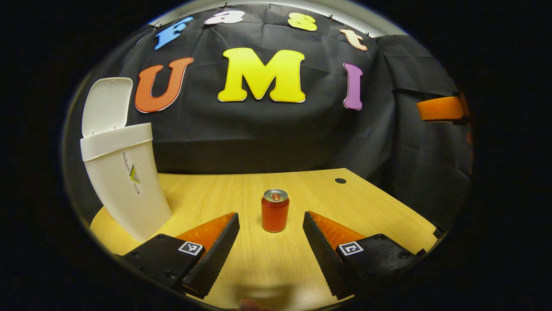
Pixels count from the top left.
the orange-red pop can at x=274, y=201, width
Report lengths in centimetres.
The estimated width of the orange-red pop can at x=274, y=201 is 5.5 centimetres.
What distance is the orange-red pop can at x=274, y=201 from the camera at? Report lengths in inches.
Relative to the camera, the orange-red pop can at x=274, y=201 sits at a depth of 10.3 inches.
